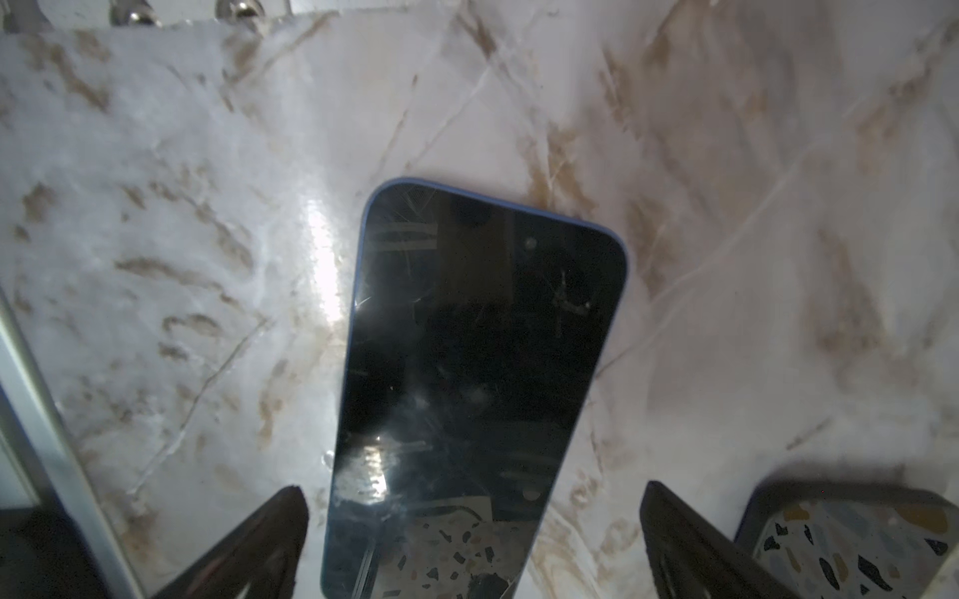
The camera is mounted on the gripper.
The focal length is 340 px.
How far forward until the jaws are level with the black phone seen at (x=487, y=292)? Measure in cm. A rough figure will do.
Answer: 2 centimetres.
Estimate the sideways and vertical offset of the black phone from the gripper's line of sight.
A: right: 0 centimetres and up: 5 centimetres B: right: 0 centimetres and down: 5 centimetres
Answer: A
